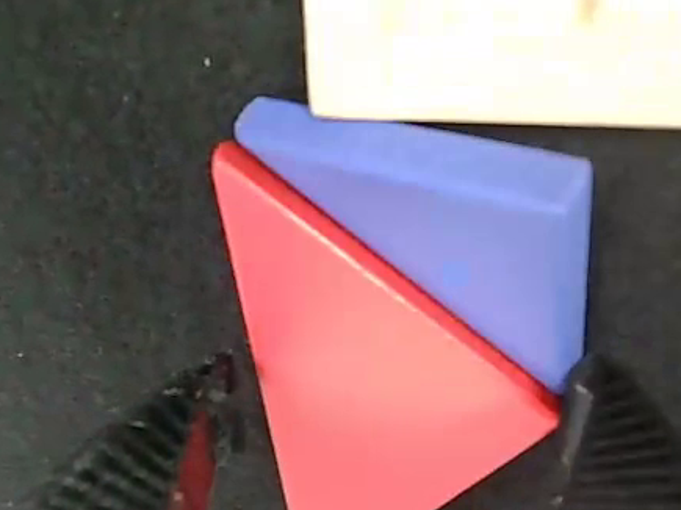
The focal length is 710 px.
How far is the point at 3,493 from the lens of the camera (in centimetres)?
16.6

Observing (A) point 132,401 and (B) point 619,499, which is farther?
(A) point 132,401

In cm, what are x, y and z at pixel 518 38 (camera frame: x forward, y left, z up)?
(9.1, -2.2, 2.7)

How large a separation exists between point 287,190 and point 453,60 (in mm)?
30

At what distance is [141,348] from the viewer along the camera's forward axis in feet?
0.440

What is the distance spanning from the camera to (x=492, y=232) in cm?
10.1

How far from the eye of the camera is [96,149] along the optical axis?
11.4 centimetres

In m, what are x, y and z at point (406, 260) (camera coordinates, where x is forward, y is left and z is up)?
(0.107, -0.010, -0.001)

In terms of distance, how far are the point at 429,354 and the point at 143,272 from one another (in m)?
0.052

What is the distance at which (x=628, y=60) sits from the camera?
90 millimetres

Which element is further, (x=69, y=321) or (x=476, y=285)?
(x=69, y=321)

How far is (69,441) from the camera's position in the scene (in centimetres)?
15.2

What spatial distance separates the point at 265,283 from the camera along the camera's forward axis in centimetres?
11.2

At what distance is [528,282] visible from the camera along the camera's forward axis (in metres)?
0.104

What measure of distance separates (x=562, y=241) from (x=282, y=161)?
0.134ft

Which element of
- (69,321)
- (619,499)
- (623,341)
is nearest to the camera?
(619,499)

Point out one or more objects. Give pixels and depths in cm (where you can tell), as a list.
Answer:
- red triangle (371, 412)
- dark blue triangle (450, 232): 10.2 cm
